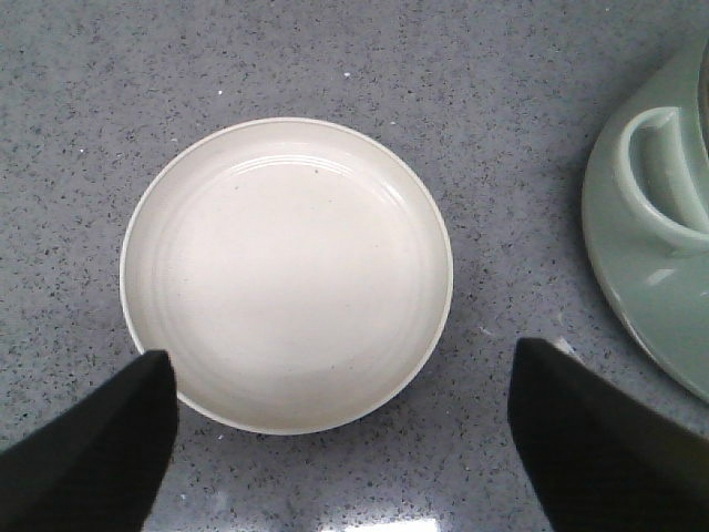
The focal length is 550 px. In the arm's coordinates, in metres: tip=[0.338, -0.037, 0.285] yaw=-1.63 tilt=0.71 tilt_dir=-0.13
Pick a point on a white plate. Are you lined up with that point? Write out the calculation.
White plate: pixel (288, 277)
Going straight down, the gripper lands at: (312, 410)
Gap right in the picture ≈ -0.016 m
Gap up in the picture ≈ 0.081 m
Picture right, in the arm's axes = (cos(yaw), sin(yaw)) = (cos(-1.63), sin(-1.63)) = (-0.059, -0.998)
Picture up, in the arm's axes = (-sin(yaw), cos(yaw)) = (0.998, -0.059)
Move = gap right * picture right + gap up * picture up = -0.016 * (-0.059, -0.998) + 0.081 * (0.998, -0.059) = (0.082, 0.011) m
New position = tip + move = (0.338, -0.037) + (0.082, 0.011) = (0.420, -0.026) m
Distance to move = sqrt(0.082^2 + 0.011^2) = 0.083 m
Lined up (within 0.02 m)? 0.083 >= 0.02, so no
